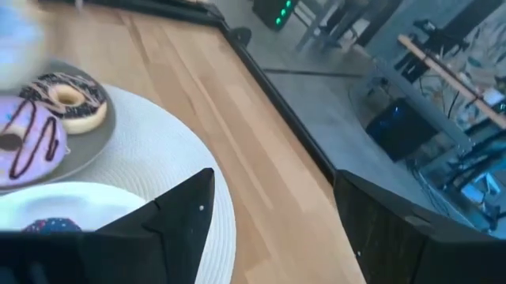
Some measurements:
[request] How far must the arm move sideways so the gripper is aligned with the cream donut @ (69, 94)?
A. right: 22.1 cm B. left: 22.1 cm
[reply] B
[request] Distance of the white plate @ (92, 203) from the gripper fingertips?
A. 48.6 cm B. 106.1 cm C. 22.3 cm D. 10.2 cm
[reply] C
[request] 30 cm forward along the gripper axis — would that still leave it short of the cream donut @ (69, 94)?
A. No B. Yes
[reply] A
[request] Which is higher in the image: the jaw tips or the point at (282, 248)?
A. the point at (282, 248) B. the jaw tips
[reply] B
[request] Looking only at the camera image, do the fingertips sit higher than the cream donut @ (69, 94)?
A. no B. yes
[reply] A
